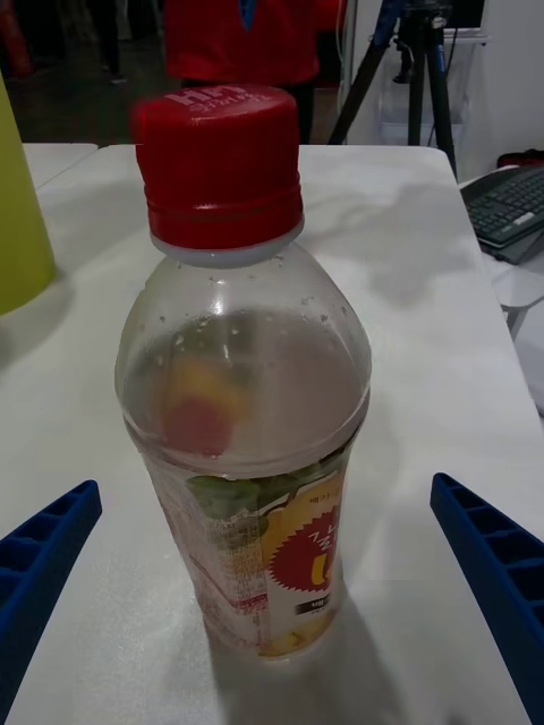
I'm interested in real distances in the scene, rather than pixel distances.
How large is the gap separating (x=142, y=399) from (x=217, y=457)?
2.1cm

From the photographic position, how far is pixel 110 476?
0.271 m

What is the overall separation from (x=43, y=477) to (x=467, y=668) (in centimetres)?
24.7

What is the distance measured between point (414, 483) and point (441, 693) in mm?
102

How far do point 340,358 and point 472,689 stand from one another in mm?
175

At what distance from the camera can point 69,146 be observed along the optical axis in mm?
812

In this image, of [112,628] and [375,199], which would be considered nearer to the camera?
[112,628]

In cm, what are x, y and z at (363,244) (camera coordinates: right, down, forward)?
(10.1, -13.1, 48.2)

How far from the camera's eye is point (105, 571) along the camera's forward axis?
0.227 metres

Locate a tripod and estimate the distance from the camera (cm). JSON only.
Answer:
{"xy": [414, 57], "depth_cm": 109.9}

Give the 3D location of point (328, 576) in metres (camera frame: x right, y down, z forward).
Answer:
(0.020, 0.074, 0.156)

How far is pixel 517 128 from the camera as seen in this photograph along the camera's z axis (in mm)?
2066

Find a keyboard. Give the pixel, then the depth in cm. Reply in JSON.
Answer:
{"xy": [510, 210], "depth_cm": 84.8}

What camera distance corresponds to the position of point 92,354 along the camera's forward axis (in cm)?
36.1

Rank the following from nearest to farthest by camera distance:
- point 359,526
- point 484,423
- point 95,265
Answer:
point 359,526
point 484,423
point 95,265

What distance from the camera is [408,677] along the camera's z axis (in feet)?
0.617

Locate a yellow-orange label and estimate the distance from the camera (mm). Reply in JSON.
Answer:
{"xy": [297, 566], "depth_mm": 141}

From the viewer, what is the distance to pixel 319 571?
5.83 inches

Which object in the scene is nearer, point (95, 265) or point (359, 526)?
point (359, 526)

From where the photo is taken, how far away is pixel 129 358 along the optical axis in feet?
0.338
